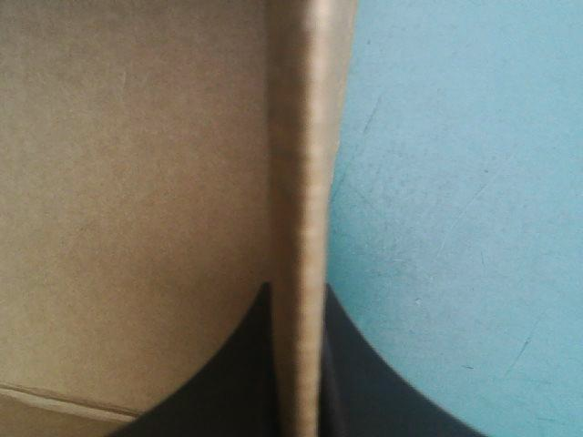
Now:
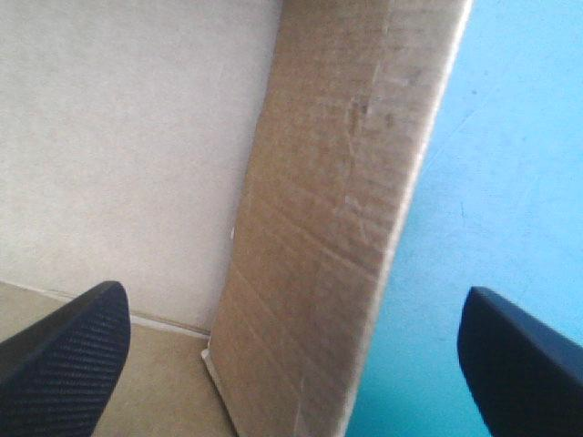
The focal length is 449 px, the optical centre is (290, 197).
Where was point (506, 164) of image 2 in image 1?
[514, 224]
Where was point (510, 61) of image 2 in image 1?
[514, 150]
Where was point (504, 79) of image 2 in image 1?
[510, 163]
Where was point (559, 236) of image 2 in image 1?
[558, 282]
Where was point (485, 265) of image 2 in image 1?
[502, 303]
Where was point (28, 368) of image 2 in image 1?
on the gripper
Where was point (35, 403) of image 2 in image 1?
on the gripper
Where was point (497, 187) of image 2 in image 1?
[509, 241]
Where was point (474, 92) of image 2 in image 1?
[488, 170]
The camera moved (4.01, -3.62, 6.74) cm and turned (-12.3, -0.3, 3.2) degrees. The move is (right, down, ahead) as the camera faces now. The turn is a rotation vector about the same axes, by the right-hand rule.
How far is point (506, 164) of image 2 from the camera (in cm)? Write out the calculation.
In image 1: (514, 224)
Lens distortion: small
With the camera's turn undone = (514, 224) rotated by (12.3, 0.3, -3.2) degrees = (518, 114)
Disparity in y = 114 - 164 = -50 px
Pixels from centre = 114 - 197 = -83 px
Depth = (focal length * move down - pixels from centre * move ahead) / disparity = (449 * (-3.62) - (-83) * 6.74) / (-50) = (-1625.38 - (-559.42)) / (-50) = -1065.96 / (-50) = 21.3 cm
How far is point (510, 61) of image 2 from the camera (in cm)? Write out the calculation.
In image 1: (514, 150)
Lens distortion: small
With the camera's turn undone = (514, 150) rotated by (12.3, 0.3, -3.2) degrees = (522, 35)
Disparity in y = 35 - 61 = -26 px
Pixels from centre = 35 - 197 = -162 px
Depth = (focal length * move down - pixels from centre * move ahead) / disparity = (449 * (-3.62) - (-162) * 6.74) / (-26) = (-1625.38 - (-1091.88)) / (-26) = -533.5 / (-26) = 20.5 cm
